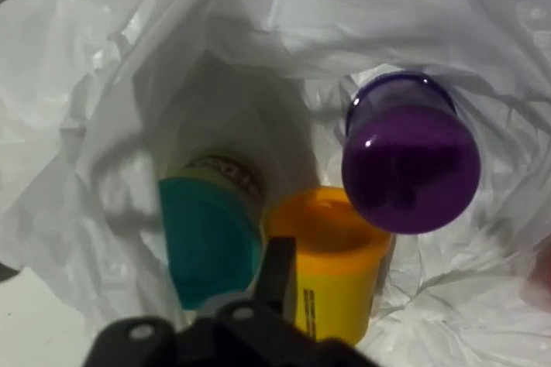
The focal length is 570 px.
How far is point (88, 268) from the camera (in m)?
0.15
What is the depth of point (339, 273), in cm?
21.1
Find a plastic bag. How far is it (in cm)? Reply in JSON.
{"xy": [215, 49], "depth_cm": 21.7}
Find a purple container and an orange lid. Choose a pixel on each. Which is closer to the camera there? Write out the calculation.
Purple container: pixel (411, 151), depth ≈ 18.0 cm
Orange lid: pixel (342, 244), depth ≈ 21.4 cm
Depths: 18.0 < 21.4
Closer: purple container
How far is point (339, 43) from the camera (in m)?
0.21
